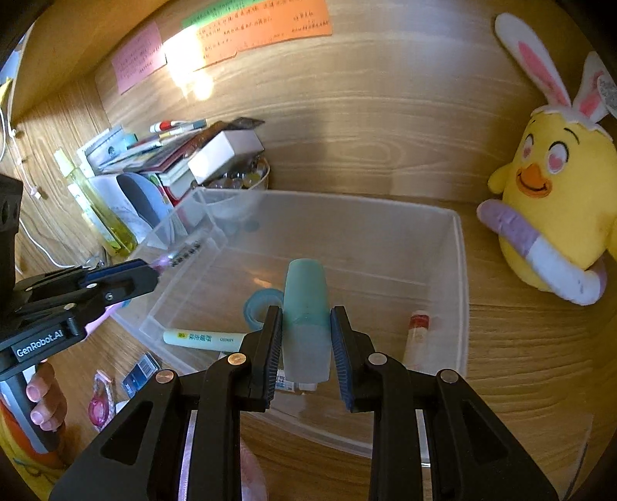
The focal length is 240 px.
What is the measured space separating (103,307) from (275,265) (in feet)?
0.561

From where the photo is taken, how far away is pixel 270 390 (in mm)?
71

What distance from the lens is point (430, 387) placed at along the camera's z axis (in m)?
0.064

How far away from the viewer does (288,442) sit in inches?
5.05

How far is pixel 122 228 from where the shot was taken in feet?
1.007

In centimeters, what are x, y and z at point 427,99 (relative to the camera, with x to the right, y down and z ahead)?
(13.4, -16.9, 19.2)

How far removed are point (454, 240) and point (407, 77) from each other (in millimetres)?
184

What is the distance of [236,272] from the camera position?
9.79 inches

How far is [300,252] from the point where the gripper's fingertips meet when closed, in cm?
12.3

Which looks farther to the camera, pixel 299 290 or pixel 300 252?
pixel 300 252

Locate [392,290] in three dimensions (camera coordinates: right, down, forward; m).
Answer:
(0.078, 0.031, 0.199)

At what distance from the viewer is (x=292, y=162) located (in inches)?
12.13

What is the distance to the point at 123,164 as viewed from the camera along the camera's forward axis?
0.227 metres

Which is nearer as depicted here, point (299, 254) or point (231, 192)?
point (231, 192)

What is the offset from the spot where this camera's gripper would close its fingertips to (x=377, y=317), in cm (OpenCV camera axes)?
(6.0, 1.4, 5.6)

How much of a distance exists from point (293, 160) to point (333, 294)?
194 millimetres

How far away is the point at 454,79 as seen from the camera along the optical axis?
160 millimetres

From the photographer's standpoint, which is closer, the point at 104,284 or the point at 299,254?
the point at 104,284

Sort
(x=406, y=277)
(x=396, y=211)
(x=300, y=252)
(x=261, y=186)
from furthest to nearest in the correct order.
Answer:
1. (x=261, y=186)
2. (x=300, y=252)
3. (x=406, y=277)
4. (x=396, y=211)

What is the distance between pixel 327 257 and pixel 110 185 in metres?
0.280

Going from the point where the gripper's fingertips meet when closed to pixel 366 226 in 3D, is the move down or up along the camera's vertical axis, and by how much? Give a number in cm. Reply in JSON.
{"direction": "up", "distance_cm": 6.1}

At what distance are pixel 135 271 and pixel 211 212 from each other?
0.150 metres

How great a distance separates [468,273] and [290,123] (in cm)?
26.6

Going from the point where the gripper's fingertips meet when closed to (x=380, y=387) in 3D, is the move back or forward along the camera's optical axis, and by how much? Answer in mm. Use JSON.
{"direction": "back", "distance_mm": 61}

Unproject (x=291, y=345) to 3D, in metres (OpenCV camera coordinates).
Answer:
(-0.006, 0.044, 0.111)

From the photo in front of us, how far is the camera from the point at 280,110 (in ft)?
0.844

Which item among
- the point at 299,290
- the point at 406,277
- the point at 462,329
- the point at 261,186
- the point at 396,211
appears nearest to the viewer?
the point at 462,329
